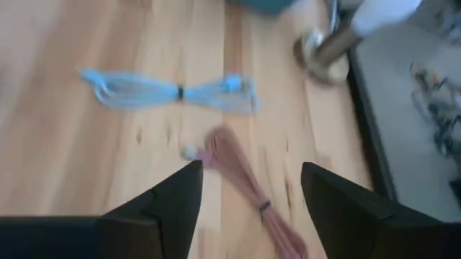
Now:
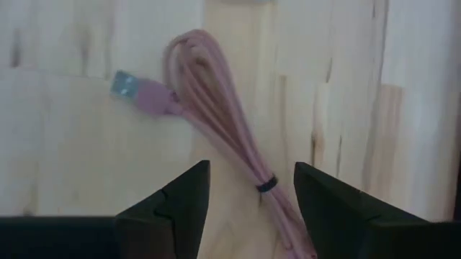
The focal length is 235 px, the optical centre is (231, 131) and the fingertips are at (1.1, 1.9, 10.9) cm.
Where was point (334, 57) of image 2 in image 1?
[289, 139]
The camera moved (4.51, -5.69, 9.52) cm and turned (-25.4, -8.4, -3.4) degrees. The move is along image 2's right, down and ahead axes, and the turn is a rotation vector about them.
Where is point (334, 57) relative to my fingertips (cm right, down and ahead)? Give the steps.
Same point in image 1: (289, 139)
Lens distortion: small
Corrected for the turn = (289, 139) rotated by (25.4, 8.4, 3.4) degrees = (338, 32)
Shift in y = 32 - 57 = -25 px
Pixels from centre = 32 - 131 = -99 px
Depth = (focal length * move down - pixels from centre * move ahead) / shift = (235 * (-5.69) - (-99) * 9.52) / (-25) = (-1337.15 - (-942.48)) / (-25) = -394.67 / (-25) = 15.8 cm
Right of the camera = (x - centre x) * depth / focal length = (334 - 231) * 15.8 / 235 = 6.9 cm
Down from the camera = (y - centre y) * depth / focal length = (57 - 131) * 15.8 / 235 = -5.0 cm
From the fingertips = (right, down, depth) - fingertips = (6.9, -5.0, 15.8) - (1.1, 1.9, 10.9) = (5.8, -6.9, 4.9) cm
Is that point where the fingertips would close? no
